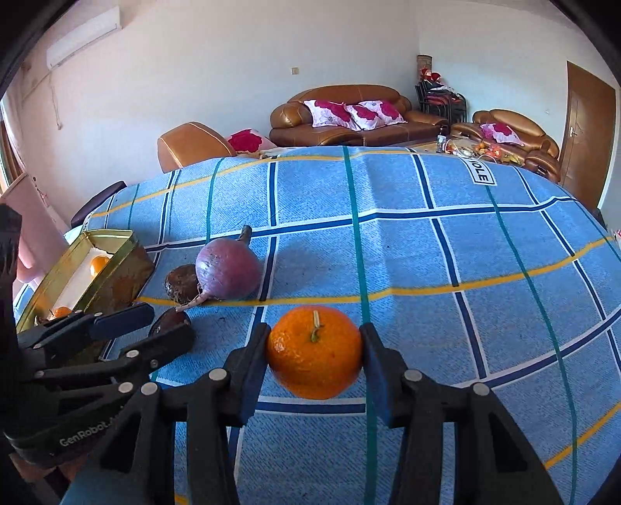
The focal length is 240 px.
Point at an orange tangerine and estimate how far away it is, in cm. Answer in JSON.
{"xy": [315, 351], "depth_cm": 9.1}
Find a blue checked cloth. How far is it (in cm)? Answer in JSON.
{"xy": [427, 253], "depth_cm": 18.6}
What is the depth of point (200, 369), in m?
0.14
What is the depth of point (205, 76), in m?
1.55
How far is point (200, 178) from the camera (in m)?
0.26
